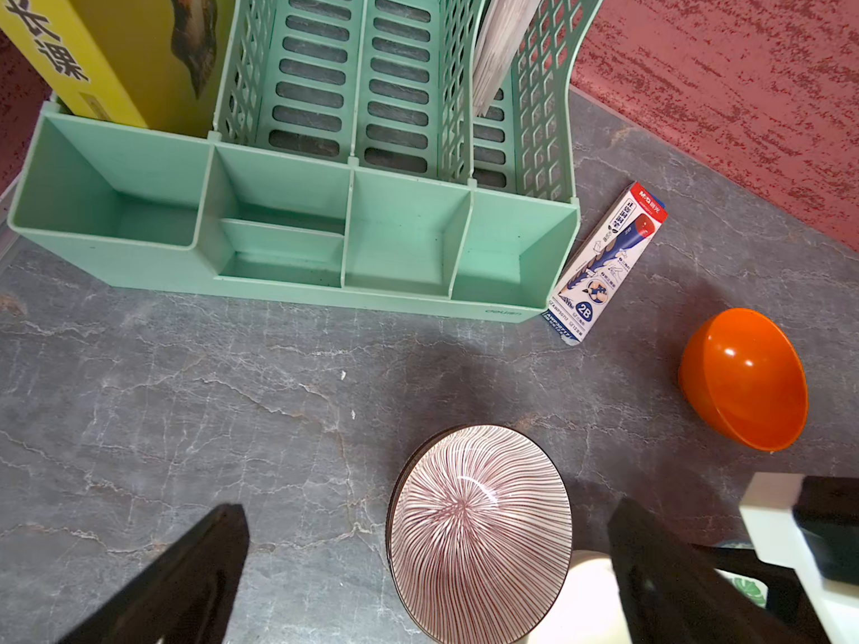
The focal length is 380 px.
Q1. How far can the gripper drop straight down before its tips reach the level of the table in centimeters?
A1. I'd estimate 19.9 cm.

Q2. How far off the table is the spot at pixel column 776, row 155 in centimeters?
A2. It's 2.9 cm up.

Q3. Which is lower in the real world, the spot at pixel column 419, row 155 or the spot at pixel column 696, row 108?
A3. It's the spot at pixel column 419, row 155.

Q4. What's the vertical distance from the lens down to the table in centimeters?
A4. It's 30.0 cm up.

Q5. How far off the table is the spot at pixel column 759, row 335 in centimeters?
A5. Its height is 4.5 cm.

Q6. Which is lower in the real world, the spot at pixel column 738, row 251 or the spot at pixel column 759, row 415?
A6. The spot at pixel column 738, row 251 is lower.

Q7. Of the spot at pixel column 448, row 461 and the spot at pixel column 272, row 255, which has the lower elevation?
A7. The spot at pixel column 272, row 255 is lower.

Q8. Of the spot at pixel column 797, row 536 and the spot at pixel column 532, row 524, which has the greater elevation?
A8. It's the spot at pixel column 797, row 536.

